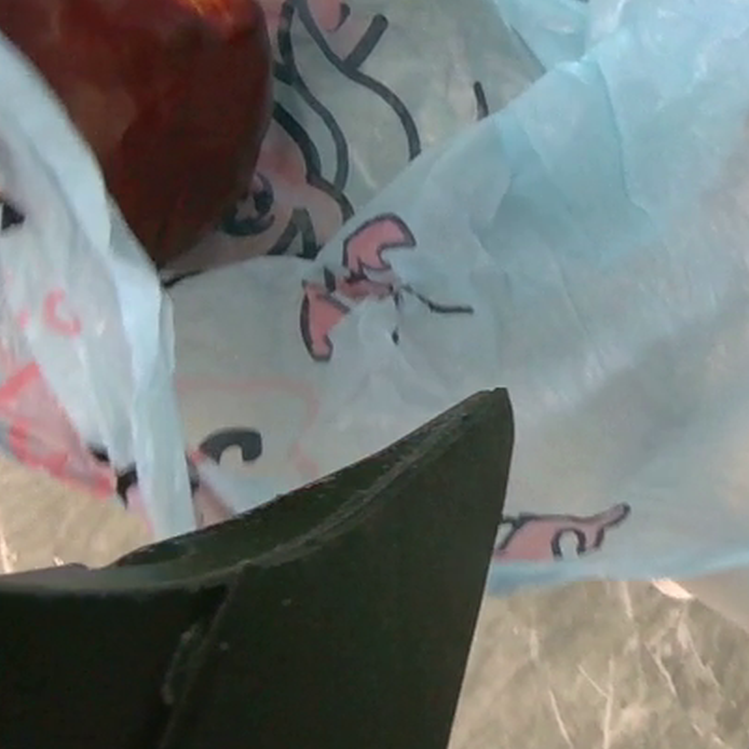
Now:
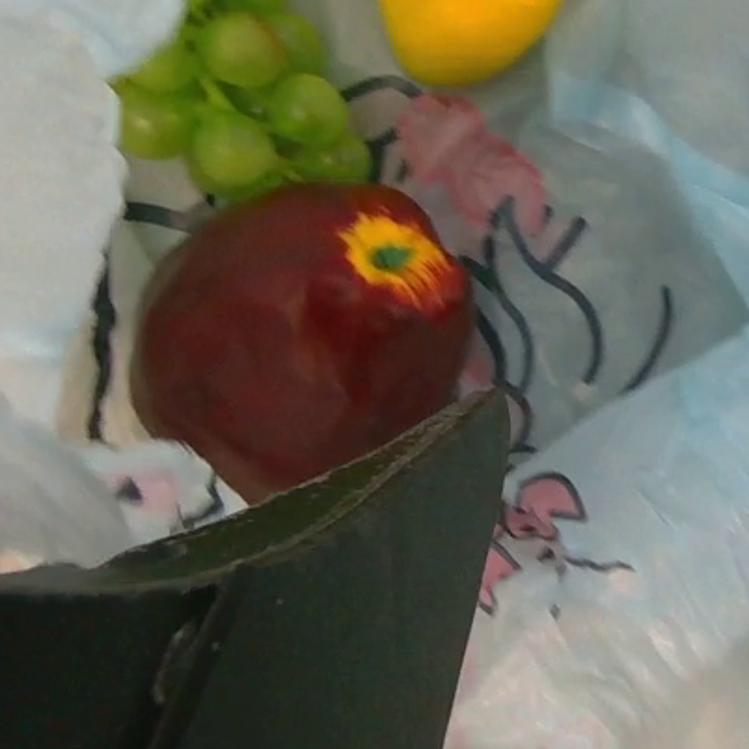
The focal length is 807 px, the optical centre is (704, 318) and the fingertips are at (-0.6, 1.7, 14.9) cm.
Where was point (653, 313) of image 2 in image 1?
[468, 111]
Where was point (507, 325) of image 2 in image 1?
[313, 119]
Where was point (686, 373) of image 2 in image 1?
[502, 115]
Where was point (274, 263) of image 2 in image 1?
out of view
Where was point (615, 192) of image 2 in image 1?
out of view
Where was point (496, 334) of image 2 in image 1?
[302, 128]
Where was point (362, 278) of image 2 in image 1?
out of view
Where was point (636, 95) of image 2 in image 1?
out of view
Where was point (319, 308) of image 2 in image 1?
[86, 4]
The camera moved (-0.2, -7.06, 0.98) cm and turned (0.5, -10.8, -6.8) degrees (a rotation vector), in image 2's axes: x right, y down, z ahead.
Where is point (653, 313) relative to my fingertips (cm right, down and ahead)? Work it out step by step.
Match in image 1: (468, 111)
Lens distortion: small
With the camera's turn undone = (468, 111) rotated by (-0.5, 10.8, 6.8) degrees = (651, 108)
Disparity in y = 108 - 313 = -205 px
Pixels from centre = 108 - 318 = -210 px
Depth = (focal length * move down - pixels from centre * move ahead) / disparity = (807 * (-7.06) - (-210) * 0.98) / (-205) = (-5697.42 - (-205.8)) / (-205) = -5491.62 / (-205) = 26.8 cm
Right of the camera = (x - centre x) * depth / focal length = (653 - 704) * 26.8 / 807 = -1.7 cm
Down from the camera = (y - centre y) * depth / focal length = (313 - 318) * 26.8 / 807 = -0.2 cm
From the fingertips = (right, down, depth) - fingertips = (-1.7, -0.2, 26.8) - (-0.6, 1.7, 14.9) = (-1.1, -1.9, 11.9) cm
Would the fingertips close on that exact spot? no
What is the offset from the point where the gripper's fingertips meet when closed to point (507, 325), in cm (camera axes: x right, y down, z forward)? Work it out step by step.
Match in image 1: (313, 119)
Lens distortion: small
With the camera's turn undone = (313, 119) rotated by (-0.5, 10.8, 6.8) degrees = (511, 106)
Disparity in y = 106 - 325 = -219 px
Pixels from centre = 106 - 318 = -212 px
Depth = (focal length * move down - pixels from centre * move ahead) / disparity = (807 * (-7.06) - (-212) * 0.98) / (-219) = (-5697.42 - (-207.76)) / (-219) = -5489.66 / (-219) = 25.1 cm
Right of the camera = (x - centre x) * depth / focal length = (507 - 704) * 25.1 / 807 = -6.1 cm
Down from the camera = (y - centre y) * depth / focal length = (325 - 318) * 25.1 / 807 = 0.2 cm
From the fingertips = (right, down, depth) - fingertips = (-6.1, 0.2, 25.1) - (-0.6, 1.7, 14.9) = (-5.5, -1.5, 10.2) cm
Would the fingertips close on that exact spot? no
